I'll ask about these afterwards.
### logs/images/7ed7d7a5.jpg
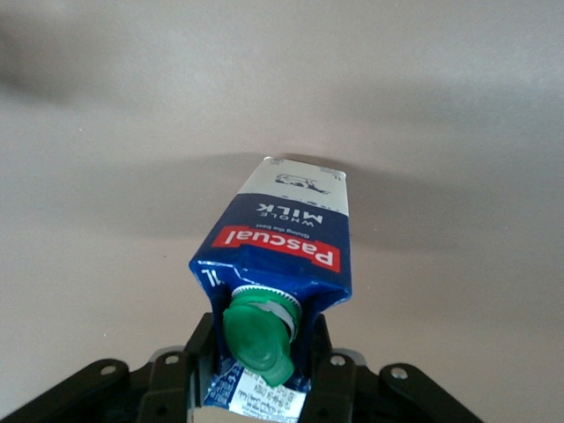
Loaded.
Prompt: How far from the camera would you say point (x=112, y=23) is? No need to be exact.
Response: Approximately 316mm.

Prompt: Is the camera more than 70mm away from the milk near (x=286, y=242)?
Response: yes

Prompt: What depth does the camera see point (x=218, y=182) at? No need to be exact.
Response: Looks like 364mm.

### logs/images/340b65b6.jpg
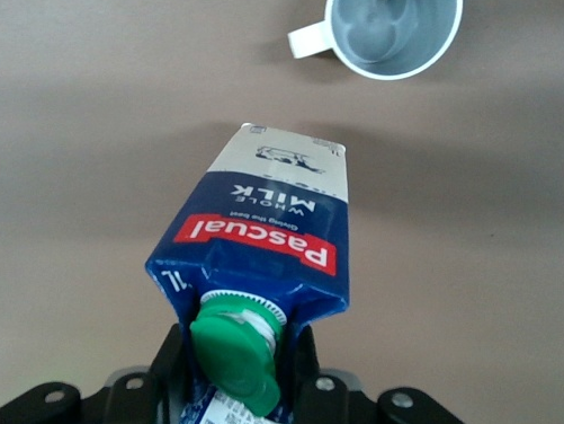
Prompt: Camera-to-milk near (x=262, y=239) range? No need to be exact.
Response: About 151mm.

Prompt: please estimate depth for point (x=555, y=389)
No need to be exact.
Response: Estimated at 491mm.

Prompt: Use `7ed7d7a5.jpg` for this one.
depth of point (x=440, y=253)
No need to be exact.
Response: Approximately 375mm.

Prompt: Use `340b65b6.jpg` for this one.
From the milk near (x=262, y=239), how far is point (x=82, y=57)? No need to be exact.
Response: I'd say 323mm.

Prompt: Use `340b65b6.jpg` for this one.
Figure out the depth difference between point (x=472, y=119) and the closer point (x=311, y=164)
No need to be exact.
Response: Close to 163mm.

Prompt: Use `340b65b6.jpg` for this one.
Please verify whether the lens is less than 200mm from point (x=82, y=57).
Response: no

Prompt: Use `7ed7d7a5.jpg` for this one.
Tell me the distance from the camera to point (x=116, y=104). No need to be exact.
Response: Its depth is about 343mm.

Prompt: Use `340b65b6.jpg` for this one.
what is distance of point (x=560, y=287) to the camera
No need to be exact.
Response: About 441mm from the camera.

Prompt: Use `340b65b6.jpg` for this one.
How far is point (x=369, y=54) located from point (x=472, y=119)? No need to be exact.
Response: I get 106mm.

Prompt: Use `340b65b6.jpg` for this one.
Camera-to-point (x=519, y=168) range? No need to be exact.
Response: It's roughly 396mm from the lens.

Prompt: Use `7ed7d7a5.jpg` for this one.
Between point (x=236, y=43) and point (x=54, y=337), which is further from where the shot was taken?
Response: It's point (x=54, y=337).

